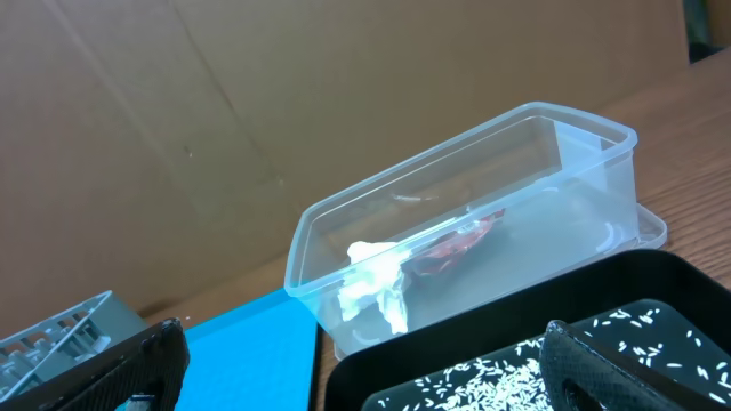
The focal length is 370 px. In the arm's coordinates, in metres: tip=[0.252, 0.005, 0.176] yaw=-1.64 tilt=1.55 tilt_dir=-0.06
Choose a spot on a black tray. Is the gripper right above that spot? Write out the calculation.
Black tray: pixel (641, 274)
Where the gripper would land: below the image
Error right in the image ≈ 0.139 m
Error up in the image ≈ 0.147 m
Image right, in the arm's axes = (cos(yaw), sin(yaw)) = (cos(-1.64), sin(-1.64)) = (-0.069, -0.998)
Image up, in the arm's axes = (-sin(yaw), cos(yaw)) = (0.998, -0.069)
Move = error right · image right + error up · image up = 0.139 · (-0.069, -0.998) + 0.147 · (0.998, -0.069) = (0.137, -0.149) m
Goal = tip + move = (0.252, 0.005) + (0.137, -0.149) = (0.389, -0.144) m
Distance to move = √(0.137² + (-0.149)²) = 0.202 m
Lined up (within 0.02 m)? 0.202 ≥ 0.02, so no
